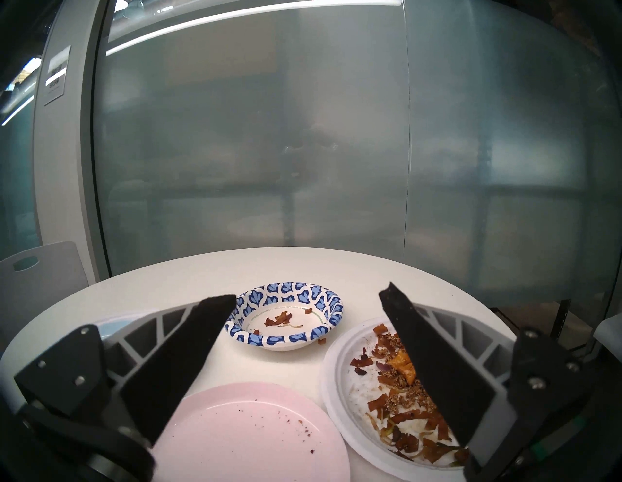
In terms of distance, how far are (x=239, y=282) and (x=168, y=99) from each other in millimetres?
811

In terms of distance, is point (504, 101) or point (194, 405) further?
point (504, 101)

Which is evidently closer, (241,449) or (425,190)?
(241,449)

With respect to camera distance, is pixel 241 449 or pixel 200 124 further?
pixel 200 124

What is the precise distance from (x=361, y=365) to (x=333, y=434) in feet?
0.360

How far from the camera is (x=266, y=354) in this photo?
0.315 metres

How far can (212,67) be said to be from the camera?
2.634 feet

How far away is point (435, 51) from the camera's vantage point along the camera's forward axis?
70.1 centimetres

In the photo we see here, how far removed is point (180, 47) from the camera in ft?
2.601

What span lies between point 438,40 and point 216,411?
1127mm

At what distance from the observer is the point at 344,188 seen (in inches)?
33.52

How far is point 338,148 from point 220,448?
2.739 ft

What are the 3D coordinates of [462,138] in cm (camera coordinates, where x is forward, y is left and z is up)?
(76.2, -54.4, 34.0)

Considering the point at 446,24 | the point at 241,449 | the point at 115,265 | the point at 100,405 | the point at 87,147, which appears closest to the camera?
the point at 100,405

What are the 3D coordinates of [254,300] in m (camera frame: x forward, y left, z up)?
(0.409, 0.093, -0.114)

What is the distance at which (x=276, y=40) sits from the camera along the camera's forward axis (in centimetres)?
75.8

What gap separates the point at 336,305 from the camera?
14.00 inches

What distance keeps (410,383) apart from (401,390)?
0.013 meters

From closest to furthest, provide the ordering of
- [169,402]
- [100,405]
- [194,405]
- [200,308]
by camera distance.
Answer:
[100,405] → [169,402] → [200,308] → [194,405]

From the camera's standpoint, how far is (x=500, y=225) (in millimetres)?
816

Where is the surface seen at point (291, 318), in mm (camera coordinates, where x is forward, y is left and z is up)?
(398, 27, -142)

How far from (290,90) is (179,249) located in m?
0.782

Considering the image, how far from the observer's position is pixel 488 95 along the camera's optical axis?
2.332 feet
